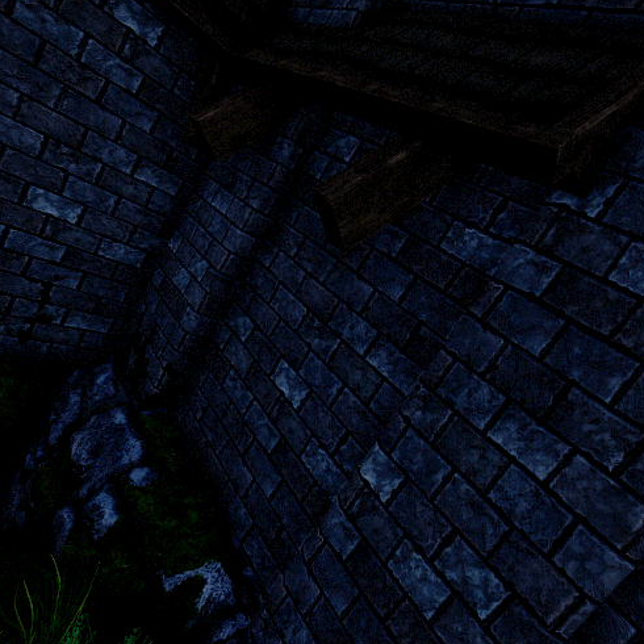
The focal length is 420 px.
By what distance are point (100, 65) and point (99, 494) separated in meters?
3.04

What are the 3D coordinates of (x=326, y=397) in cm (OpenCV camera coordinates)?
(4, 47, 255)

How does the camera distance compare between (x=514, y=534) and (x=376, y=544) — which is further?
(x=376, y=544)

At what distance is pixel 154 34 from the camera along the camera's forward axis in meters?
3.33

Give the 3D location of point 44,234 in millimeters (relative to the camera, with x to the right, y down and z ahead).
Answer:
(-2197, -684, 3597)

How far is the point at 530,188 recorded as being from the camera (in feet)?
6.52

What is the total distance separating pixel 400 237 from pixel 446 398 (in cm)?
106

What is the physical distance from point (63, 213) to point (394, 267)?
9.15 feet

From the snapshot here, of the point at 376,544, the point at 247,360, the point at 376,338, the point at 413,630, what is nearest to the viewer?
the point at 413,630

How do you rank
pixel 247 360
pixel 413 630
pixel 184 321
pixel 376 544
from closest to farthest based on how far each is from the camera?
pixel 413 630 → pixel 376 544 → pixel 247 360 → pixel 184 321

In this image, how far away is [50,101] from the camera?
10.5 ft

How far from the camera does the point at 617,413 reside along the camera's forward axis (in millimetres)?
1359

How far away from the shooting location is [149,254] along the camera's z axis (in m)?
4.12

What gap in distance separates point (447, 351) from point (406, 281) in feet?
2.02

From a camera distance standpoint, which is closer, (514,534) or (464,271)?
(514,534)

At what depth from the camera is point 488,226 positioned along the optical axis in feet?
6.86

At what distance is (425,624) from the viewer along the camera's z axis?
63.9 inches

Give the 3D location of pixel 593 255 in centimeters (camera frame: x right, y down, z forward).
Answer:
(104, -25, 153)

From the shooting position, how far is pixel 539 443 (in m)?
1.50

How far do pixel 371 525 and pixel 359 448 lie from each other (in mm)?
463

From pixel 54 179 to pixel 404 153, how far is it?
113 inches

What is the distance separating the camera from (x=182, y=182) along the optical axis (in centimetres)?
395

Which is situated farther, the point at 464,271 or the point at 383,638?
the point at 464,271
